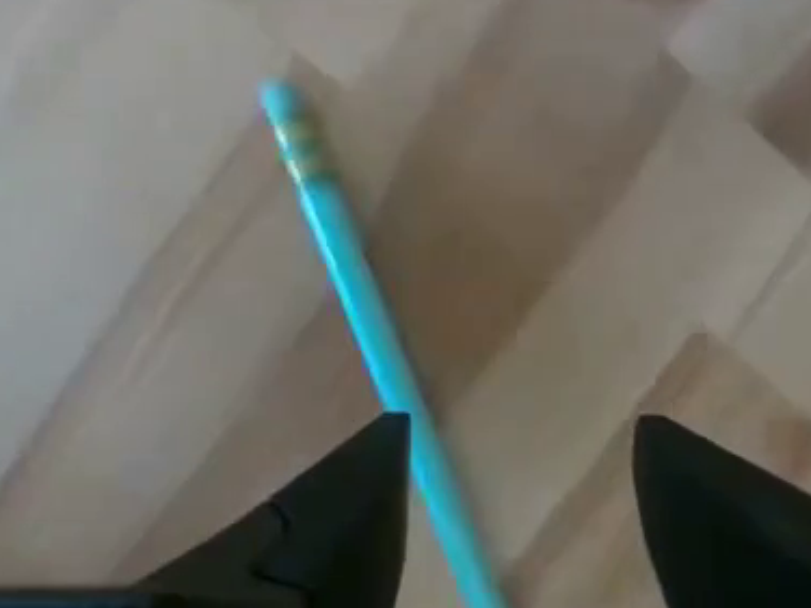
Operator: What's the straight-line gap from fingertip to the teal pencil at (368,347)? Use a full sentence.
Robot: Distance from the claw tips to the teal pencil at (368,347) is estimated at 48 millimeters.
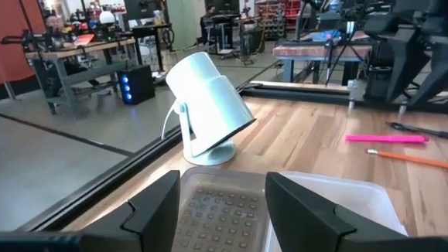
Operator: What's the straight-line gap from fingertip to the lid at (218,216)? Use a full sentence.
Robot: Distance from the claw tips to the lid at (218,216) is estimated at 244 millimeters.
